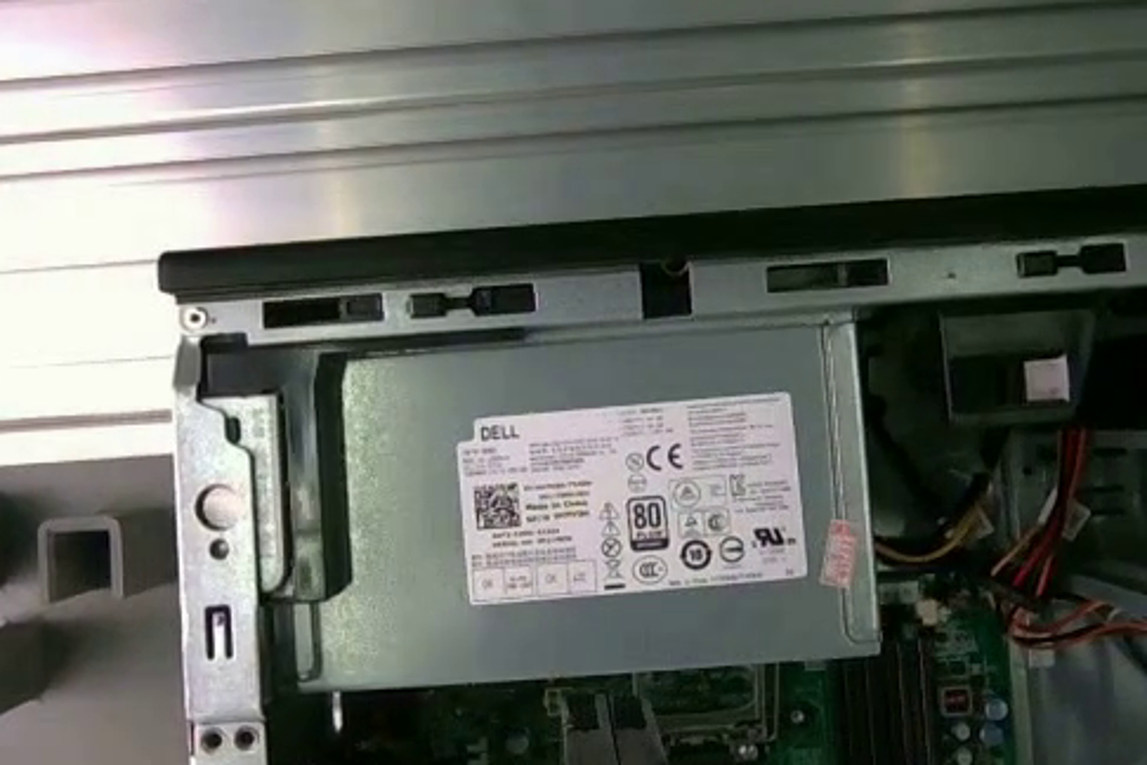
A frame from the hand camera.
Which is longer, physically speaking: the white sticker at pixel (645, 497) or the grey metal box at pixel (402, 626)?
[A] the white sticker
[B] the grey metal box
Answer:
[B] the grey metal box
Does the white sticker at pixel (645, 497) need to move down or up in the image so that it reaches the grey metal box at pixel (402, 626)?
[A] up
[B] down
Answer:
[B] down
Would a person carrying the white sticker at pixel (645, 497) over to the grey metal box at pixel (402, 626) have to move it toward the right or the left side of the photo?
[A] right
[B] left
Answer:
[B] left
